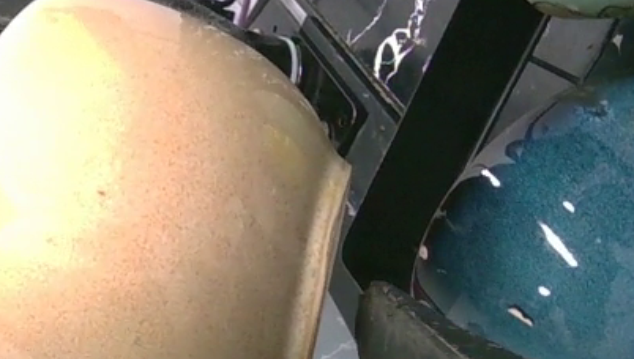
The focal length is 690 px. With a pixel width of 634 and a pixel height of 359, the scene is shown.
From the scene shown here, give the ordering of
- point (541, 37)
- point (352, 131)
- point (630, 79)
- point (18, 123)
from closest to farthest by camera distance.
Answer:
point (18, 123) < point (630, 79) < point (541, 37) < point (352, 131)

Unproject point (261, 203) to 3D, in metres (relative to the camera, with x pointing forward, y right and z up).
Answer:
(0.119, -0.010, -0.004)

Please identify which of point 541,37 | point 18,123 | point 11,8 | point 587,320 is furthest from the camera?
point 541,37

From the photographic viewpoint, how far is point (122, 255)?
106 millimetres

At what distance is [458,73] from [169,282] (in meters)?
0.246

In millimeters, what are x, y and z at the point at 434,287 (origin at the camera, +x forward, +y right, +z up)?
(219, 35, -34)

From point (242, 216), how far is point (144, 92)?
27 mm

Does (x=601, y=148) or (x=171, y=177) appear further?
(x=601, y=148)

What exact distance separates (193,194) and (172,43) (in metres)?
0.031

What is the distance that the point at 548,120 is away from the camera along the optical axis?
209mm

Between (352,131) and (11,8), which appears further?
(352,131)

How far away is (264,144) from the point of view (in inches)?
4.81

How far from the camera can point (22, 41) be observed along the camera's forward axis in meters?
0.114

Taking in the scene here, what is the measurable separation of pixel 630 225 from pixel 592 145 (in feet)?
0.079

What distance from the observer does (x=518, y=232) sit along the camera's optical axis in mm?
198

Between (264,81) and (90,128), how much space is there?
1.47 inches

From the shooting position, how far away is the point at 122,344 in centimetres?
10.6

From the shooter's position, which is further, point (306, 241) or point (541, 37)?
point (541, 37)

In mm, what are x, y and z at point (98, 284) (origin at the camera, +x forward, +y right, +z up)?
(105, -35, -17)

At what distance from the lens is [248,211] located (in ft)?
0.383

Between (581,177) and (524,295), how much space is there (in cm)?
3.5

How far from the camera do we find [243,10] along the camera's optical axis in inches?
23.97

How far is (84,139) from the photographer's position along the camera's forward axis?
0.108 metres
